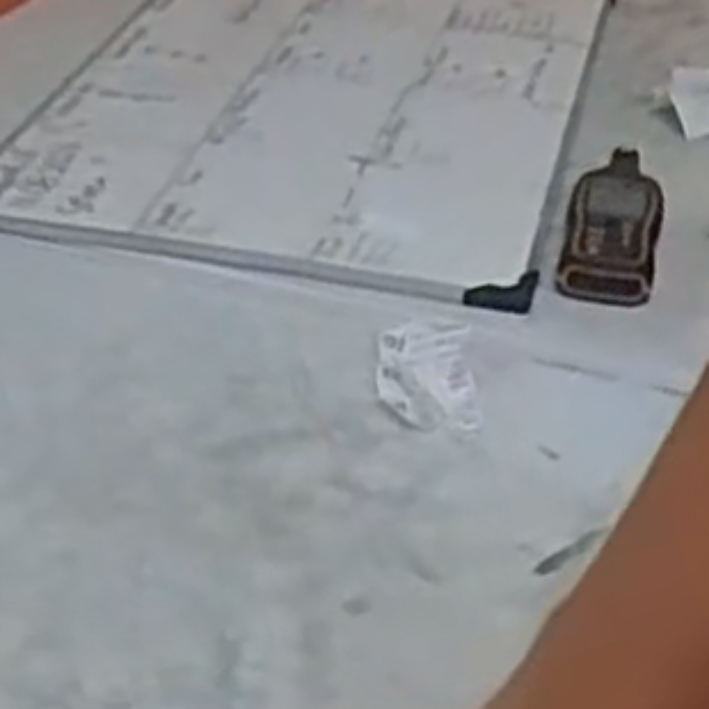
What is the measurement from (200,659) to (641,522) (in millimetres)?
364

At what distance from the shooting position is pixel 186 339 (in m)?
0.918

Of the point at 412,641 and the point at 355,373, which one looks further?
the point at 355,373

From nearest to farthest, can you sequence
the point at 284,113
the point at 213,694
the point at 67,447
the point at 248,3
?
the point at 213,694, the point at 67,447, the point at 284,113, the point at 248,3

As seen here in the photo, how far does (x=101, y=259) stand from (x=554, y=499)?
34.5cm

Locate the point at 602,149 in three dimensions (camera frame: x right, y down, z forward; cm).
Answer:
(18.4, -15.2, 115.3)

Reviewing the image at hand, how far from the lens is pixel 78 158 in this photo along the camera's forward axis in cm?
106.4

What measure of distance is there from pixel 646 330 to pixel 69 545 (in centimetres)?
39.7

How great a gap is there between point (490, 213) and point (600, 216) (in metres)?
0.075

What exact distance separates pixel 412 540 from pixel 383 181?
1.270 feet

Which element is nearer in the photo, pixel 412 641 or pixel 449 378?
pixel 412 641

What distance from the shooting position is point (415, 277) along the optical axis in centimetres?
98.9

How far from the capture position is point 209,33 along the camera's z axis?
128.0 cm

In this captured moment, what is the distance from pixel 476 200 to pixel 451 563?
1.274 feet

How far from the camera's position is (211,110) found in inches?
44.88

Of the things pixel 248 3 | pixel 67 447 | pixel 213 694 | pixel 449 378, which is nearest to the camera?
pixel 213 694

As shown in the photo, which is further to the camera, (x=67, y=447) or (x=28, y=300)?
(x=28, y=300)

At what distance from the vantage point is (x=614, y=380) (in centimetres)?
89.5

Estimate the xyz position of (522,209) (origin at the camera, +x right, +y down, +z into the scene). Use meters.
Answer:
(0.116, -0.100, 1.076)

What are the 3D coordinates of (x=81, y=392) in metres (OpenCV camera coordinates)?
(-0.149, 0.020, 0.851)

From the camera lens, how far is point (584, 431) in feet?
2.823

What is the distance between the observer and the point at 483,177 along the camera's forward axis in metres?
1.117

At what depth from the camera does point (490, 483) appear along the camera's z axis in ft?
2.709
